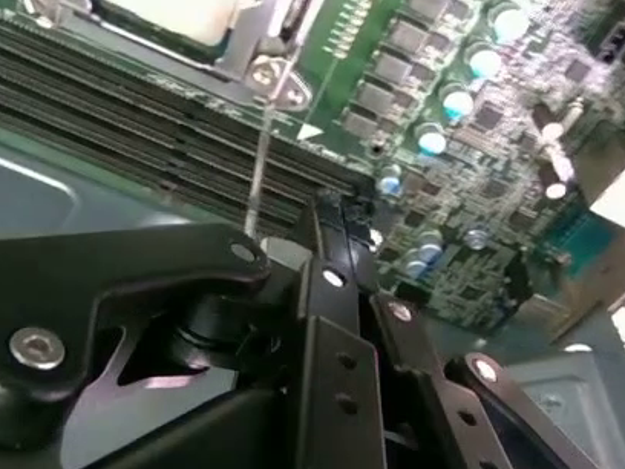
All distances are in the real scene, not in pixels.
[INFO] est. distance the point at x=204, y=3 to the point at x=371, y=80: 5cm
[INFO] depth at the point at x=371, y=80: 19cm
[INFO] far object the point at x=550, y=354 vs the point at x=394, y=322: The point at x=550, y=354
[INFO] range to the point at x=359, y=177: 21cm
